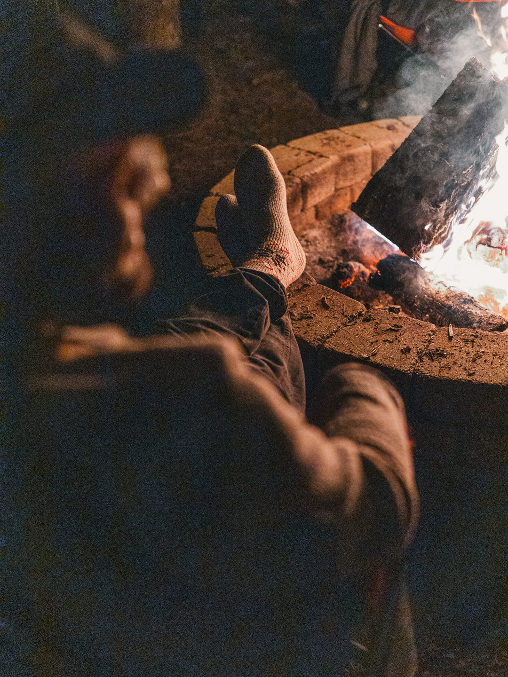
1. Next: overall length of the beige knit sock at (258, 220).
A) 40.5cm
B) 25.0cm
B
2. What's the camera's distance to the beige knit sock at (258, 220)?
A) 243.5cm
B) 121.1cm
B
